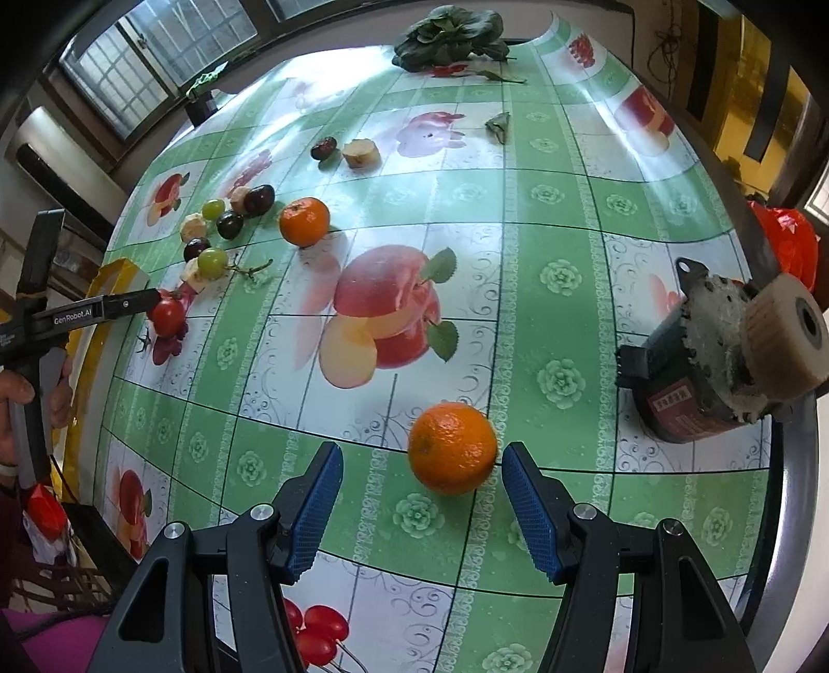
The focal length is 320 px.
Query: If someone pokes the right side of the tomato at <166, 312> from the camera's perspective, does it slide closer or farther with respect to the orange at <451, 447>?
Result: Farther.
Query: Would a person facing the camera see the orange at <451, 447> to the right of the tomato at <166, 312>?
Result: No.
Query: Does the orange at <451, 447> fail to be nearer the lens than the tomato at <166, 312>?
Result: No.
Query: If the orange at <451, 447> and the tomato at <166, 312> were towed in a line straight toward the camera, would the orange at <451, 447> be in front?
Result: Yes.
